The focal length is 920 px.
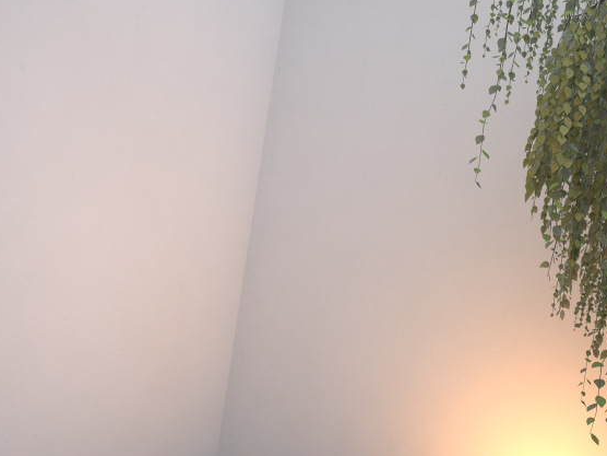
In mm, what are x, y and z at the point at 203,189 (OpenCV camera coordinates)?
(-386, -142, 3959)

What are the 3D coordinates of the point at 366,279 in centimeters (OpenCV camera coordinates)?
(25, 21, 393)

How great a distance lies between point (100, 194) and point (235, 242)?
79 centimetres

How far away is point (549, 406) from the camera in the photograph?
11.3ft

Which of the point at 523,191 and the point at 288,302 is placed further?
the point at 288,302

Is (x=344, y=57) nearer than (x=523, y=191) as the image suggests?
No

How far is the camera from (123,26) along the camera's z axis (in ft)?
11.6

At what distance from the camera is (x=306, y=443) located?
157 inches

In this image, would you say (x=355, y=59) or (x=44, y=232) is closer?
(x=44, y=232)

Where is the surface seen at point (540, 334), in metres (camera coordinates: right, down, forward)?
(0.91, 0.40, 3.51)

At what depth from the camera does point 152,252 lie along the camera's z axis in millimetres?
3741

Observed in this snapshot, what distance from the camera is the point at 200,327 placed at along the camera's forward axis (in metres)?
4.02

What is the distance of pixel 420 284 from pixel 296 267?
587 mm

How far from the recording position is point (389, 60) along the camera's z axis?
4008 millimetres

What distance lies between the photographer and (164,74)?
12.2 ft

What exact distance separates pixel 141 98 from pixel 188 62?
0.29m

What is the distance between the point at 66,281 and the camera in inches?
134

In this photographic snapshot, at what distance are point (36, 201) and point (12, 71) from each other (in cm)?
40

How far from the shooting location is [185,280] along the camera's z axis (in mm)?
3913

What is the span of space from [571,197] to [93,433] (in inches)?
83.7

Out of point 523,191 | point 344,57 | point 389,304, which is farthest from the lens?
point 344,57

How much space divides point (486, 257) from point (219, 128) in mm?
1201

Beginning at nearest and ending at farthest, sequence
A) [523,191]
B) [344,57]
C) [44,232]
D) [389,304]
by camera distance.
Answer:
[44,232] < [523,191] < [389,304] < [344,57]
